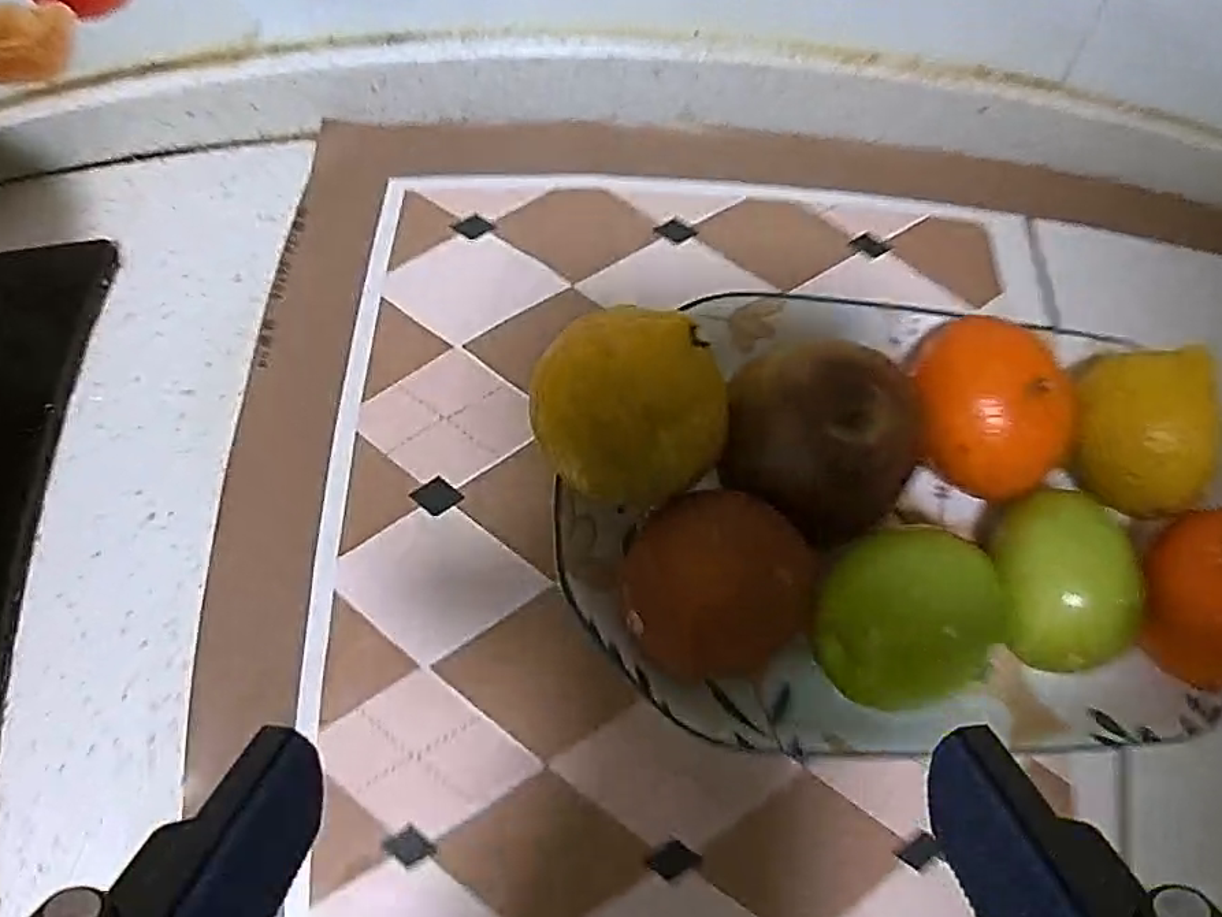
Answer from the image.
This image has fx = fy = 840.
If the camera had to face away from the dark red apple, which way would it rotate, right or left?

Left

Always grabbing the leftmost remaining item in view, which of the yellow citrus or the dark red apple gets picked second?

The dark red apple

